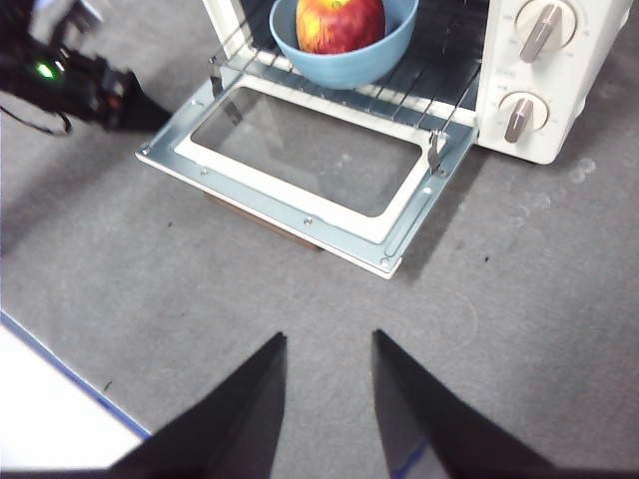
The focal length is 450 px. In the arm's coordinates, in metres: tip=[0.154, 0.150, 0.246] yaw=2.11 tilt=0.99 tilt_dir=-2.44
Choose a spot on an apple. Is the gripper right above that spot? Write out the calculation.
Apple: at (339, 24)
Spot straight below the gripper: (402, 467)
Error right in the picture ≈ -0.011 m
Error up in the picture ≈ 0.289 m
Picture right, in the arm's axes = (cos(yaw), sin(yaw)) = (cos(2.11), sin(2.11)) = (-0.513, 0.858)
Picture up, in the arm's axes = (-sin(yaw), cos(yaw)) = (-0.858, -0.513)
Move = error right × picture right + error up × picture up = -0.011 × (-0.513, 0.858) + 0.289 × (-0.858, -0.513) = (-0.242, -0.158) m
New position = tip + move = (0.154, 0.150) + (-0.242, -0.158) = (-0.088, -0.008) m
Distance to move = √((-0.242)² + (-0.158)²) = 0.289 m
Lined up (within 0.02 m)? 0.289 ≥ 0.02, so no
